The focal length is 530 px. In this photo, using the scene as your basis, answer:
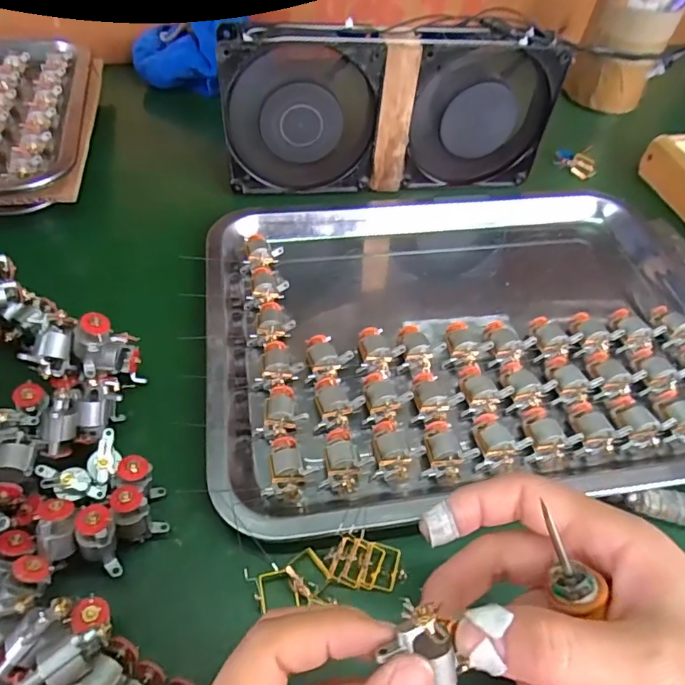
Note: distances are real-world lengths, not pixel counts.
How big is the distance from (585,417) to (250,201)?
33.4cm

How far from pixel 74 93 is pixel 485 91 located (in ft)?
1.155

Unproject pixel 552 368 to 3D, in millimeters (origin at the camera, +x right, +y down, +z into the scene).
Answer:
(134, 17, 339)

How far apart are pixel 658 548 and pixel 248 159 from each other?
38.0 cm

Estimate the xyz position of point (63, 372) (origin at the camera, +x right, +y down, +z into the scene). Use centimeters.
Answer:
(-15.1, 1.6, 28.8)

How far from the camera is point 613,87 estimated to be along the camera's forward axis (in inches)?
22.52

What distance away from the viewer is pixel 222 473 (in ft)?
0.908

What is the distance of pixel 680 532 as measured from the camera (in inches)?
11.51

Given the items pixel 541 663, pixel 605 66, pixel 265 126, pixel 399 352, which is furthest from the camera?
pixel 605 66

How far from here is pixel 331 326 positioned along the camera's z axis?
0.658m

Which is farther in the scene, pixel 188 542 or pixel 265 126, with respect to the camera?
pixel 265 126

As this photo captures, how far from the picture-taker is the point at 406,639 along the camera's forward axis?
0.164 m

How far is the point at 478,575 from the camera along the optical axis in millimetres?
196

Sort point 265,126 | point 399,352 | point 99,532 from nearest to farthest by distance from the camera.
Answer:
point 99,532 → point 399,352 → point 265,126

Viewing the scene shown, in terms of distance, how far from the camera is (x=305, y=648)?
160mm

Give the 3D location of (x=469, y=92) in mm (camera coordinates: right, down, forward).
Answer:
(102, -201, 427)

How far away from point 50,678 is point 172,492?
0.341ft

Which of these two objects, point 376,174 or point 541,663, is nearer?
point 541,663

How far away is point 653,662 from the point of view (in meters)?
0.145

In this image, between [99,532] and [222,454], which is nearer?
[99,532]

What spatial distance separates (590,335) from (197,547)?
0.275 meters

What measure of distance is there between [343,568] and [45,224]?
1.226 feet

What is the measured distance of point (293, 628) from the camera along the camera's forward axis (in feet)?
0.530
